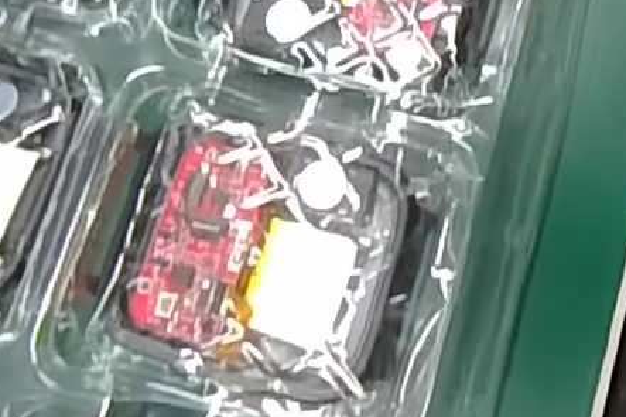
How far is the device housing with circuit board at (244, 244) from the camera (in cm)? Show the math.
Opposite edges: (132, 226), (389, 289)
Physical size ≈ 3.9 cm
Size in pixels = √((389 − 132)² + (289 − 226)²) = 265 px
Focal length ≈ 910 px
Depth = focal length × physical size / size in pixels = 910 × 3.9 / 265 = 13.4 cm
